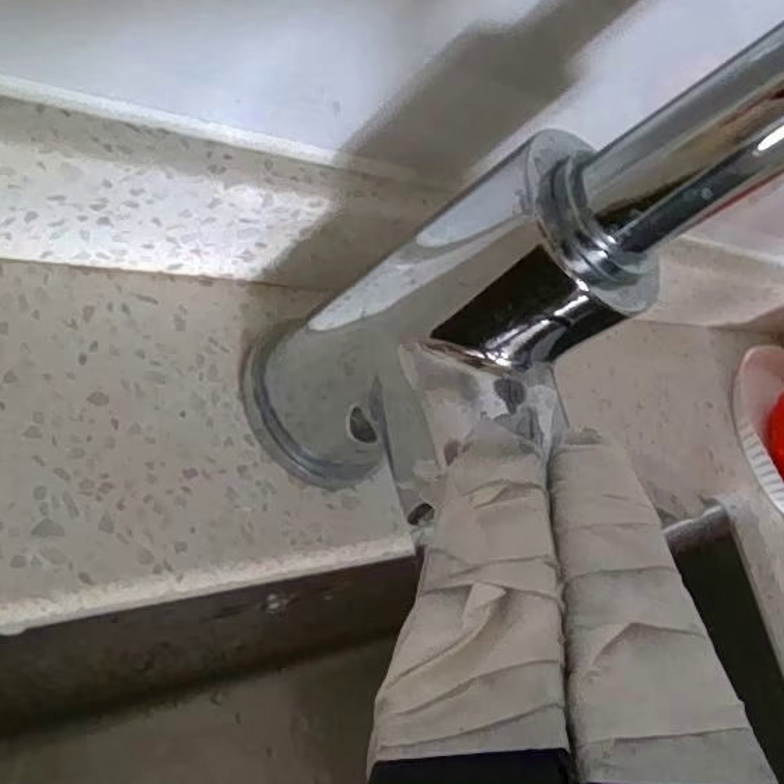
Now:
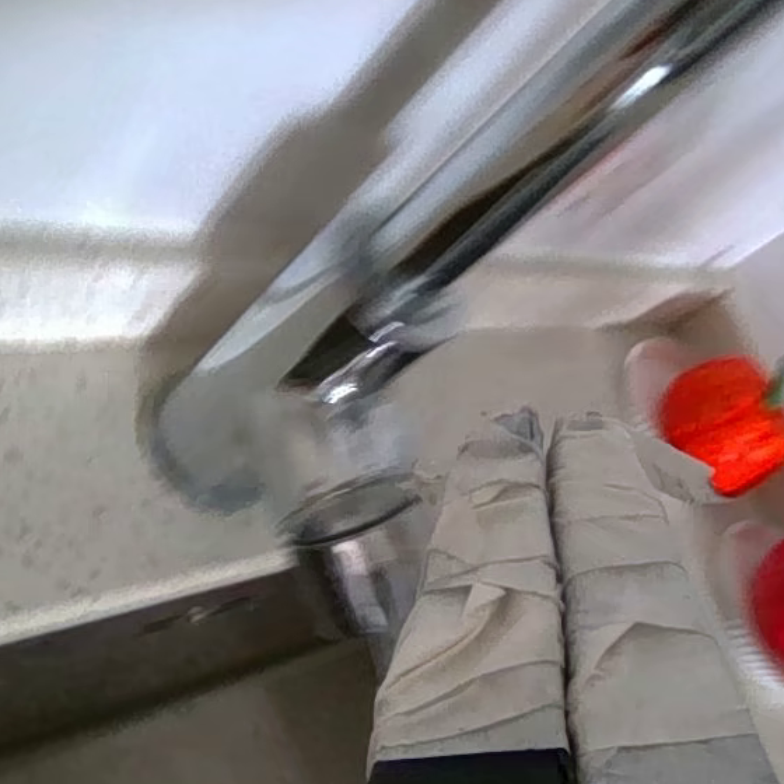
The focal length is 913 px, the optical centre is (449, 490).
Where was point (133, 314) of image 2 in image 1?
[247, 248]
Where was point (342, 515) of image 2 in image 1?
hidden
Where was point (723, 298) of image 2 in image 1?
out of view
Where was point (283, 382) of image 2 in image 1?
[426, 342]
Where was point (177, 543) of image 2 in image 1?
[274, 519]
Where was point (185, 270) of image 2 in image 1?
[315, 203]
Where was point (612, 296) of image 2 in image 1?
[731, 294]
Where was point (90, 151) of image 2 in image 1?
[240, 38]
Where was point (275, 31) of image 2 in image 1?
out of view
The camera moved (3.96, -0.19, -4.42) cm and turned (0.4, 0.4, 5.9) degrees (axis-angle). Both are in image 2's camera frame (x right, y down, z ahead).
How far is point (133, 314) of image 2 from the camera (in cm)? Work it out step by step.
Match in image 1: (247, 248)
Lens distortion: small
Corrected for the turn = (247, 248) rotated by (-0.4, -0.4, -5.9) degrees = (217, 277)
Disparity in x = 217 - 133 = 84 px
Pixels from centre = 217 - 449 = -232 px
Depth = (focal length * move right - pixels from centre * move ahead) / disparity = (913 * 3.96 - (-232) * (-4.42)) / 84 = (3615.48 - 1025.44) / 84 = 2590.04 / 84 = 30.8 cm
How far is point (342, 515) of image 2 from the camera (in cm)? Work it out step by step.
Match in image 1: hidden, so can't triangulate
Estimated depth ~ 29.1 cm
